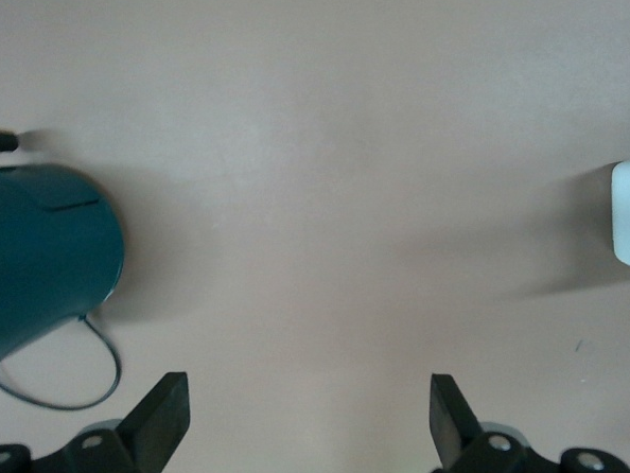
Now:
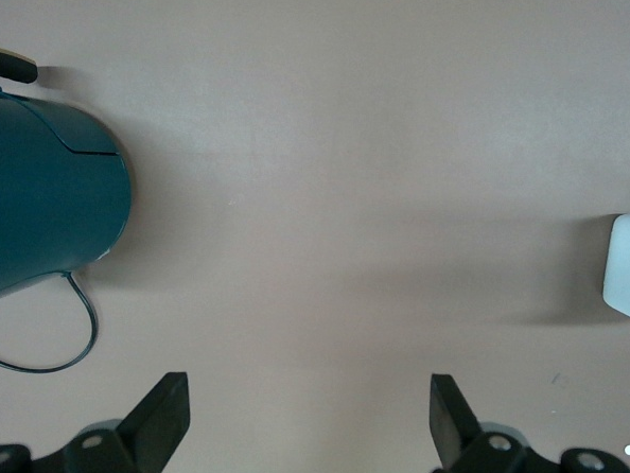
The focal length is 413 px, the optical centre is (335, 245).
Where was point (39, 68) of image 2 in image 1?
[19, 135]
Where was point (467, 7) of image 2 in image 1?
out of view
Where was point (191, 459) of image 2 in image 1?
[229, 472]
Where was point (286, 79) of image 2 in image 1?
[242, 95]
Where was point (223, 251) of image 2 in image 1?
[217, 273]
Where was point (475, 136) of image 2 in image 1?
[443, 112]
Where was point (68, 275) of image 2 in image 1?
[84, 317]
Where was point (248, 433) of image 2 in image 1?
[277, 441]
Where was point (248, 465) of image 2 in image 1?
[283, 470]
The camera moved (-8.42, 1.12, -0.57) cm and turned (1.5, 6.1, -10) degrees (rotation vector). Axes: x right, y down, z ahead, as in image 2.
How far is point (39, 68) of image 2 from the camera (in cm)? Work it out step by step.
Match in image 1: (19, 135)
Lens distortion: small
Corrected for the turn = (19, 135) rotated by (-1.5, -6.1, 10) degrees = (-28, 76)
Disparity in x = -28 - 39 = -67 px
Pixels from centre = -28 - 335 = -363 px
Depth = (focal length × move right - pixels from centre × move ahead) / disparity = (413 × (-8.42) - (-363) × (-0.57)) / (-67) = (-3477.46 - 206.91) / (-67) = -3684.37 / (-67) = 55.0 cm
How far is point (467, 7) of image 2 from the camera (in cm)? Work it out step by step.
Match in image 1: out of view, so can't triangulate
Depth ≈ 54.8 cm
